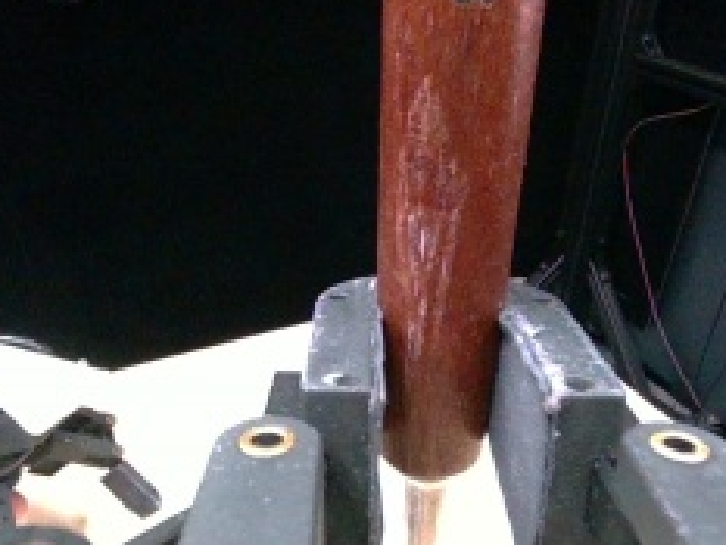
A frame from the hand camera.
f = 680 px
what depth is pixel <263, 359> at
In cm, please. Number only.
61.4

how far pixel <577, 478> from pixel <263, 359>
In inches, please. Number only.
21.8

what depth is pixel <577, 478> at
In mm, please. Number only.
75

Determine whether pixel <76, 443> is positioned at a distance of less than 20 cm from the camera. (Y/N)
N.

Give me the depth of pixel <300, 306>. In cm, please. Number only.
132.6

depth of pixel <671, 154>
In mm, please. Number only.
1345

